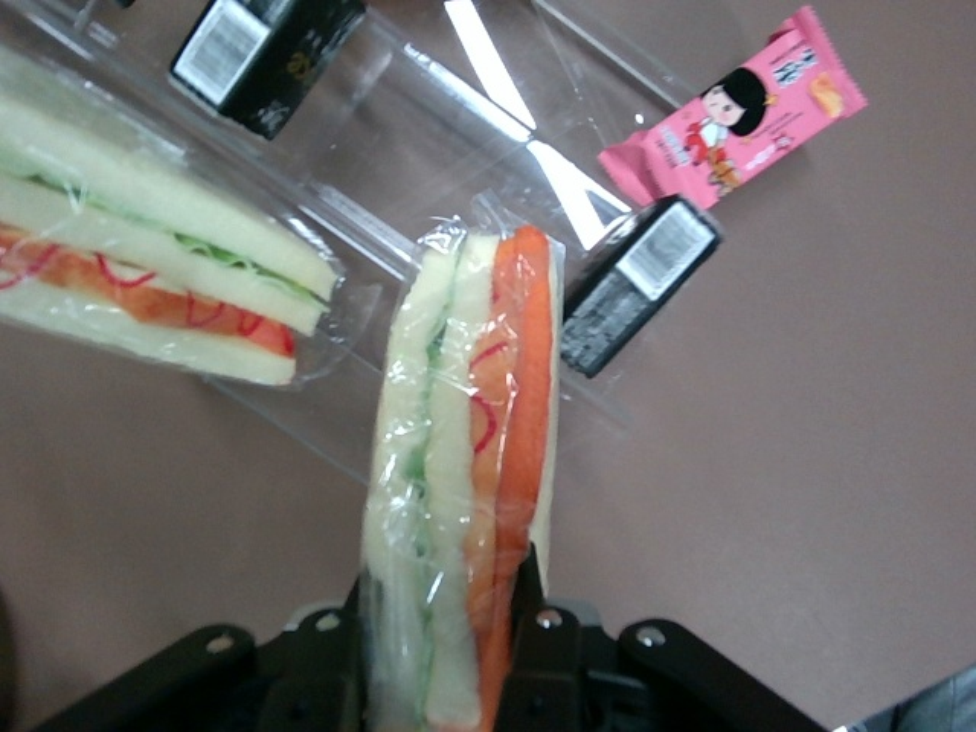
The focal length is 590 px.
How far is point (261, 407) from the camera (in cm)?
37.1
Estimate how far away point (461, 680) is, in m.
0.123
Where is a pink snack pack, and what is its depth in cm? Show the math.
Location: (790, 90)
Endpoints: (709, 89), (762, 169)
Apparent size = √((762 - 709)² + (169 - 89)²) = 96 px
Actual size ≈ 4.7 cm
Depth = focal length · actual size / apparent size = 590 · 4.7 / 96 = 28.9 cm
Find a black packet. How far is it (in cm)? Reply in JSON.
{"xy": [659, 244], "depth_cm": 21.7}
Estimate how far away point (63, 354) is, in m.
0.365
